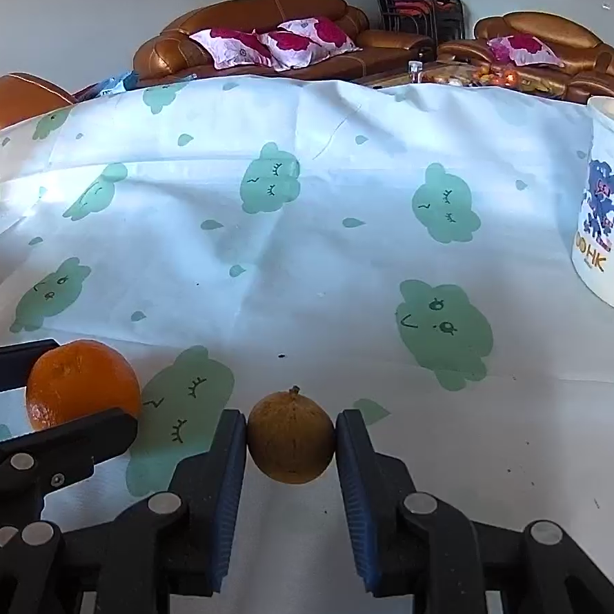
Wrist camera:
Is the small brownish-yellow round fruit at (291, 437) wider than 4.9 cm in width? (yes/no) No.
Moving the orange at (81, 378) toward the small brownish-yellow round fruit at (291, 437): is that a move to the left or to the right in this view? Right.
